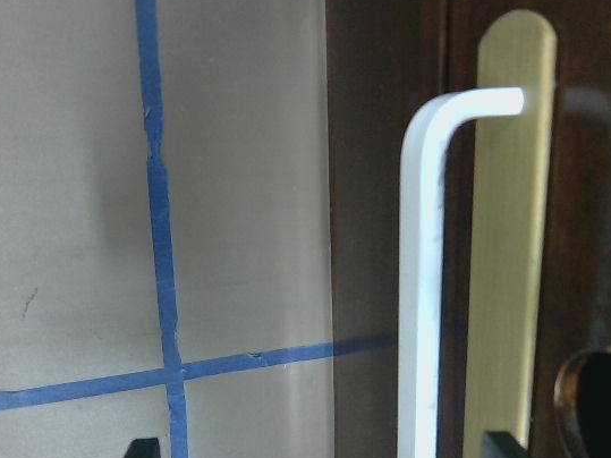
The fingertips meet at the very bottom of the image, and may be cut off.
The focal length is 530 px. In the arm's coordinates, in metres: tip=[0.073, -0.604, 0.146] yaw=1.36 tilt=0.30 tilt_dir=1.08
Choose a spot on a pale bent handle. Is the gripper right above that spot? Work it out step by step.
Pale bent handle: at (421, 325)
Where the gripper would land: (223, 310)
Error right in the picture ≈ 0.030 m
Error up in the picture ≈ 0.037 m (measured in the arm's xy plane; from this camera angle, the point appears below the landing spot)
Picture right, in the arm's axes = (cos(yaw), sin(yaw)) = (cos(1.36), sin(1.36)) = (0.209, 0.978)
Picture up, in the arm's axes = (-sin(yaw), cos(yaw)) = (-0.978, 0.209)
Move = error right * picture right + error up * picture up = 0.030 * (0.209, 0.978) + 0.037 * (-0.978, 0.209) = (-0.030, 0.037) m
Target = tip + move = (0.073, -0.604) + (-0.030, 0.037) = (0.043, -0.567) m
Length of the move = sqrt((-0.030)^2 + 0.037^2) = 0.048 m
Lined up (within 0.02 m)? 0.048 >= 0.02, so no
